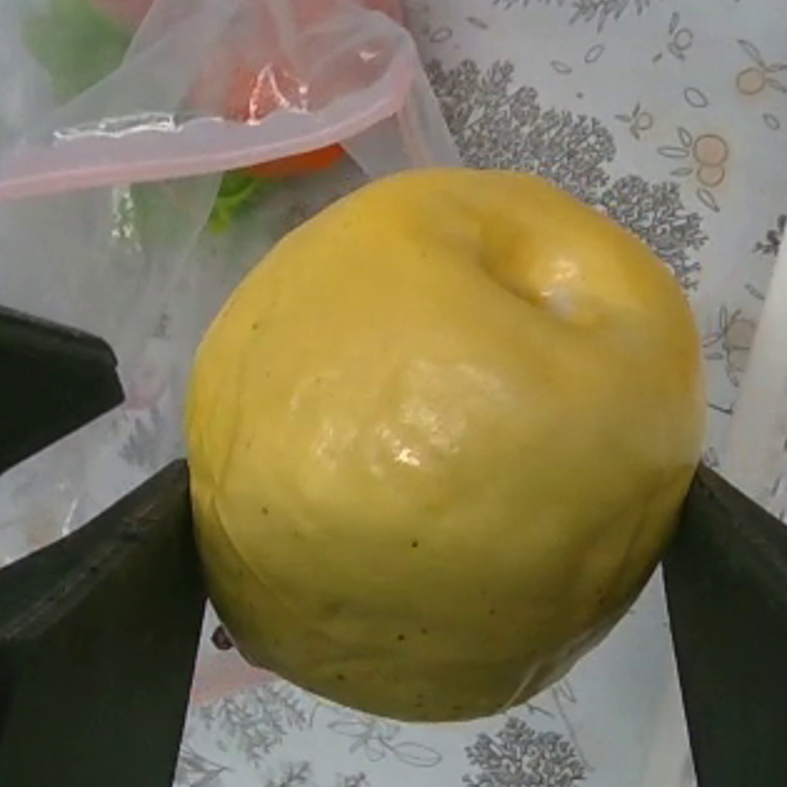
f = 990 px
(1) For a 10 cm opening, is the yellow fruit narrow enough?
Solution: yes
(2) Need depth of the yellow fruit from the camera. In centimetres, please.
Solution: 10.8 cm
